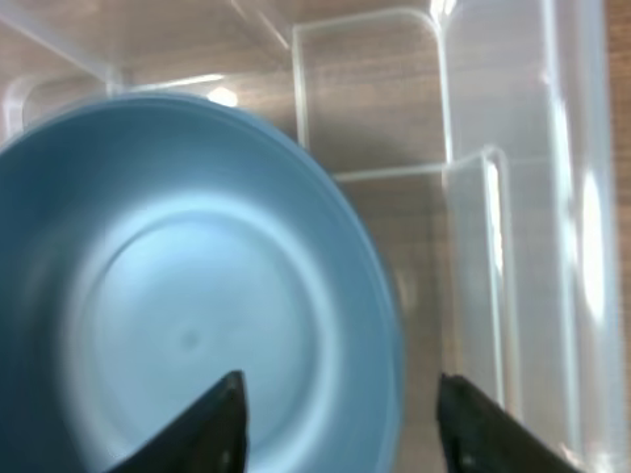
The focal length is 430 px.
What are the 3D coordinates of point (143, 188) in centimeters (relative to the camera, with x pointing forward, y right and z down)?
(20.5, -7.9, -2.2)

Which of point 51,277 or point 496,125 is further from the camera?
point 51,277

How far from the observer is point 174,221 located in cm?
20.9

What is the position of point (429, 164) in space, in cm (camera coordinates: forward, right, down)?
(19.9, 5.4, -3.4)

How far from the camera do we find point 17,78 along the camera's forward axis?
26.2cm

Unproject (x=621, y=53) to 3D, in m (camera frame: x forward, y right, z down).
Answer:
(0.174, 0.134, -0.081)

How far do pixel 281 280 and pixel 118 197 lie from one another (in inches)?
3.40

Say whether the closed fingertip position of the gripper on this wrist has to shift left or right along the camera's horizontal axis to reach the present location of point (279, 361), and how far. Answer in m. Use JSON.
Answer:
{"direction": "left", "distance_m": 0.024}

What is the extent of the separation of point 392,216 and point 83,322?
0.161 meters

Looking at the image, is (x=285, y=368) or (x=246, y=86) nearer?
(x=285, y=368)

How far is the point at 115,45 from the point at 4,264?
12.8cm

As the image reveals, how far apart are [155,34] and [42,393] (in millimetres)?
190

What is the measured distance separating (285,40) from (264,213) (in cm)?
9.2

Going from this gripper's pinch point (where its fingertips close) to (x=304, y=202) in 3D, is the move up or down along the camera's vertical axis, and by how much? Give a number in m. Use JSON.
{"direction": "up", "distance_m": 0.048}

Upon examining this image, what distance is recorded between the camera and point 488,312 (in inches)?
7.59

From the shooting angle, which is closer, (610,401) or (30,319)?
(610,401)

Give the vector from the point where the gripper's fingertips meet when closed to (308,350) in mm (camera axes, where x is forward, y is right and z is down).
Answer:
(96, -11, 16)

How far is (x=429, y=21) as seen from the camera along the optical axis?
197mm

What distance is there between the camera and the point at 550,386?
186 millimetres

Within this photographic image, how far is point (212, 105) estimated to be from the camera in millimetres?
164

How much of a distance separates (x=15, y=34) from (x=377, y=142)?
224 mm

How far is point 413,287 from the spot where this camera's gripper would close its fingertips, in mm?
115

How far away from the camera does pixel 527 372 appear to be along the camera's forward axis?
0.619ft

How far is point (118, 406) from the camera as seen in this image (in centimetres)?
21.9

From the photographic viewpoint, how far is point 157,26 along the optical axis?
0.236 m
